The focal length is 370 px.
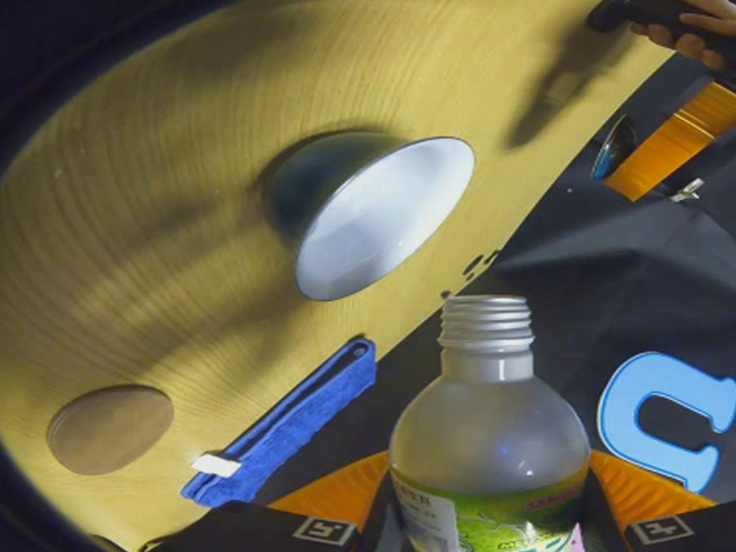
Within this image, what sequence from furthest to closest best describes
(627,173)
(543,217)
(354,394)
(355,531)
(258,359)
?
(543,217), (354,394), (258,359), (627,173), (355,531)

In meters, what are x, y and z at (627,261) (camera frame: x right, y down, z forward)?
(0.444, -0.043, 0.490)

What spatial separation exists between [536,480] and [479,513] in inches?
0.73

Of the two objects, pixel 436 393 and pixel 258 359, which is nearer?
pixel 436 393

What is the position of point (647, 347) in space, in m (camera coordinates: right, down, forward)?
(0.444, 0.124, 0.422)

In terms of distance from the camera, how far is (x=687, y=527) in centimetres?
3.3

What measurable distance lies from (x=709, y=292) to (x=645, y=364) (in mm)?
199

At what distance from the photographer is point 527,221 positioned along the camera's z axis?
2.000ft

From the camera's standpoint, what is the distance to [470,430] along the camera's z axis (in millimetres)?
77

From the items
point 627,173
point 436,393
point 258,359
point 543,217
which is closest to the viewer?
point 436,393

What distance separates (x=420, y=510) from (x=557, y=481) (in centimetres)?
4.1

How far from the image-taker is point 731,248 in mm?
380

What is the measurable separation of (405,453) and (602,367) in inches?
20.84

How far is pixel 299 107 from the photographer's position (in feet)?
0.444

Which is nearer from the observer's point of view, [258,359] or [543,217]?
[258,359]

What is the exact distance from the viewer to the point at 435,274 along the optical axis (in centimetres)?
45.9

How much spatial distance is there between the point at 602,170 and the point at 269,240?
202 mm

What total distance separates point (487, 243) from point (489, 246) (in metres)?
0.017

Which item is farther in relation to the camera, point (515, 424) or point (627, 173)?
point (627, 173)

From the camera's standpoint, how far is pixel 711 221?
0.417m

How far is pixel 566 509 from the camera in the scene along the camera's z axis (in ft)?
0.219

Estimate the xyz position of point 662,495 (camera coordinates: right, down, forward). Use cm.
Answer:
(7.5, 6.9, 5.2)

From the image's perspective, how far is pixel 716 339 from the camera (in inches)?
13.90
